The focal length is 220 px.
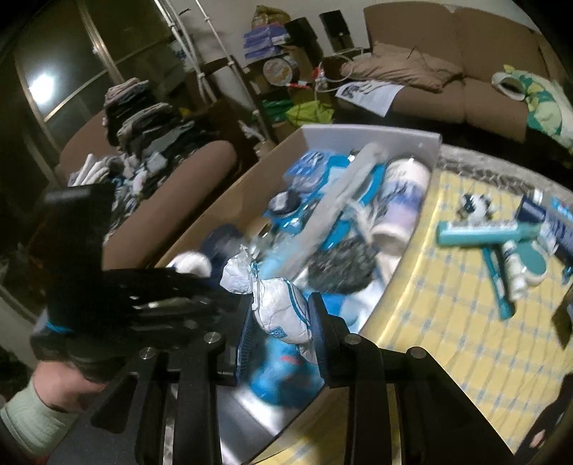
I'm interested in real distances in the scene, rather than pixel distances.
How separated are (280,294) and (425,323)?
0.625ft

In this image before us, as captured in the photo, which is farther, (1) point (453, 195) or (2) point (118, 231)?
(2) point (118, 231)

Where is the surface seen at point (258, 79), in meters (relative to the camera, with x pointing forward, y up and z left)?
(1.396, 1.227, 0.181)

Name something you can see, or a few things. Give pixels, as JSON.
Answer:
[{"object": "yellow checked cloth", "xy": [466, 340]}, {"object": "teal tube", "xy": [484, 229]}, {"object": "small white bottle", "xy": [516, 272]}]

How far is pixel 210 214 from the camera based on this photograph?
30.3cm

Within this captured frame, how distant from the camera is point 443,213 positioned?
0.266 m

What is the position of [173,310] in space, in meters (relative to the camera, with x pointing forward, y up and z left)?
(0.117, -0.044, 0.065)

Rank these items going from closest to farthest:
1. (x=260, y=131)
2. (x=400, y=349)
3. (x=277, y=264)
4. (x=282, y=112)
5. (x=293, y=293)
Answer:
(x=293, y=293), (x=400, y=349), (x=277, y=264), (x=260, y=131), (x=282, y=112)

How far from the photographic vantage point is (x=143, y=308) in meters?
0.113

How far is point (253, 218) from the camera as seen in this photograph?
355 mm

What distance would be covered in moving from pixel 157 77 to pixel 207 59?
0.382 metres

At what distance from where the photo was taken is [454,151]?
33.9 centimetres

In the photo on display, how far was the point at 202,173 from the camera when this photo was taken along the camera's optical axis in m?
0.770

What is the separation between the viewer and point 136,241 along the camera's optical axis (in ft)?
2.119

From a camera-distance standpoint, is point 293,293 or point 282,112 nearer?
point 293,293

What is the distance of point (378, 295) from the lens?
0.689 feet

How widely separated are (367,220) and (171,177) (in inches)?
29.37

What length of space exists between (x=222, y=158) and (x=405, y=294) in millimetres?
792
